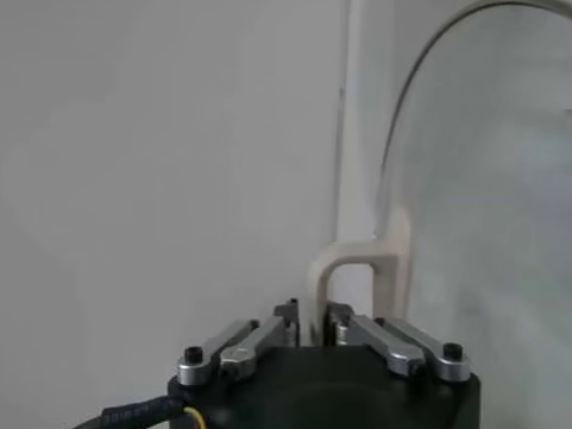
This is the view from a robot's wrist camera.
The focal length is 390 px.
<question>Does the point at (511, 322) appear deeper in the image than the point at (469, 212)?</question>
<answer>No</answer>
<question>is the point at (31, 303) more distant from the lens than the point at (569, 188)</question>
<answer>Yes</answer>
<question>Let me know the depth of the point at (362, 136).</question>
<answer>459mm</answer>
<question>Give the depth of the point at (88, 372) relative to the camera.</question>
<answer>640mm</answer>
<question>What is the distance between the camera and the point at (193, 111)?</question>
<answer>533mm</answer>
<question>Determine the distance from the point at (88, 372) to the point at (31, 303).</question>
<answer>146mm</answer>
